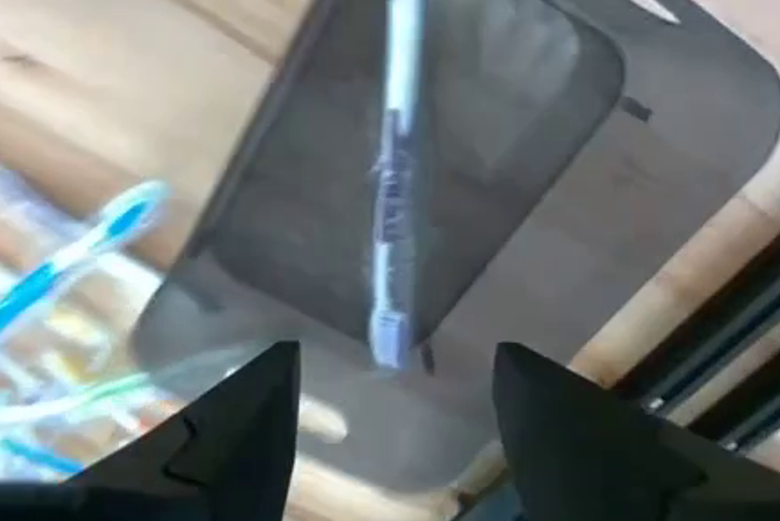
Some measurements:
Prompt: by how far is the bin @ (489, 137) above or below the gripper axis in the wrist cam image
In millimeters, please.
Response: up: 20

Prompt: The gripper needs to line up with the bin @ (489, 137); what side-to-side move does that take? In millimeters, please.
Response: right: 50

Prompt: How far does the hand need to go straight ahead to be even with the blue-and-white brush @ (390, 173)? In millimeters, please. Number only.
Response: 157

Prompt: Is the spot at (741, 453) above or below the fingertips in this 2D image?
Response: below

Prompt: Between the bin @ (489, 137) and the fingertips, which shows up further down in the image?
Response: the fingertips

